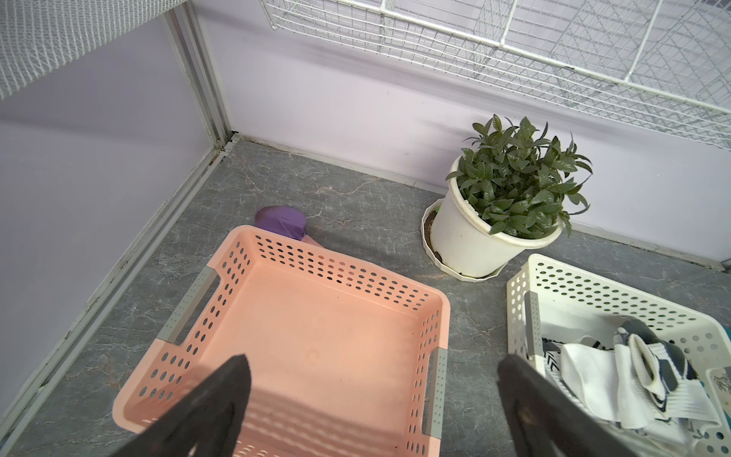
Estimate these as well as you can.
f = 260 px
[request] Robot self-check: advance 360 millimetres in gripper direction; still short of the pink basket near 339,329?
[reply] No.
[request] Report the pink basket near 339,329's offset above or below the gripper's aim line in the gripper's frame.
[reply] It's 202 millimetres down.
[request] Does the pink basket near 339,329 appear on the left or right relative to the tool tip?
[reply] I'd say left.
